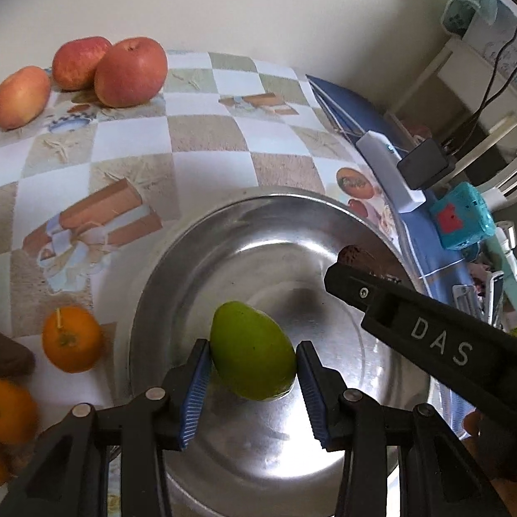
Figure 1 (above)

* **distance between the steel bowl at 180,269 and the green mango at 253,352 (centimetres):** 6.6
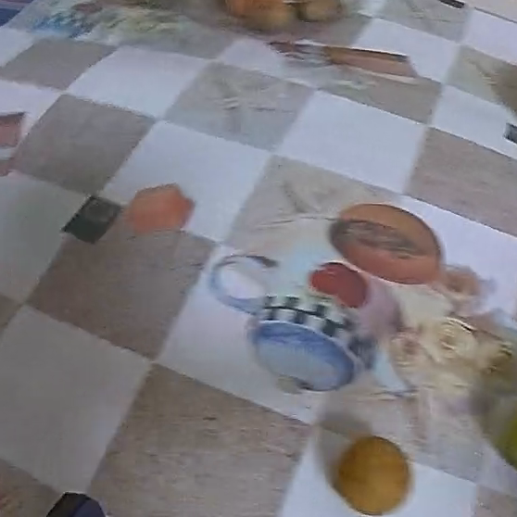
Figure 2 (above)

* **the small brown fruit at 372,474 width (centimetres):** 2.7
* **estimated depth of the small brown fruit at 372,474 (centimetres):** 18.1
